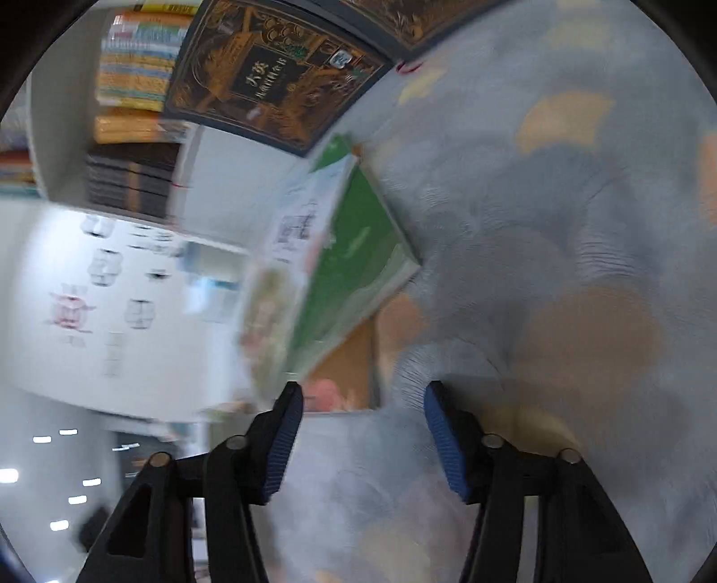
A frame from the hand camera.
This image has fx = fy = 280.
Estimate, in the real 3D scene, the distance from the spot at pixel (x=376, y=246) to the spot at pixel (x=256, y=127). 30.1 cm
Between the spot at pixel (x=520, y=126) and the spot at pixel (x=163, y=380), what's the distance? 178.4 cm
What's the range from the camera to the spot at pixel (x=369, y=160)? 20.6 cm
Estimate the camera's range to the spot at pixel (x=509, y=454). 6.7 cm
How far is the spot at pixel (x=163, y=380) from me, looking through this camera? 128.6 cm
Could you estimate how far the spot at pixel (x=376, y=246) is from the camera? 15.8 cm
